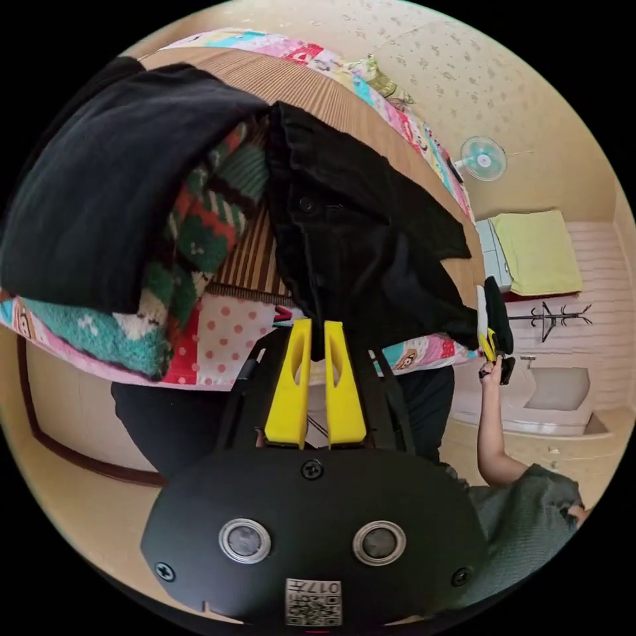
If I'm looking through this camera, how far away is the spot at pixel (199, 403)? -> roughly 0.201 m
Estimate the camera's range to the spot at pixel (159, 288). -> roughly 0.107 m
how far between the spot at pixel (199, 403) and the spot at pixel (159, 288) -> roughly 0.165 m
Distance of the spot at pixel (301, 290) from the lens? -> roughly 0.229 m
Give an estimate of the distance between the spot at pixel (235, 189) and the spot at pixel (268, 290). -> roughly 0.130 m
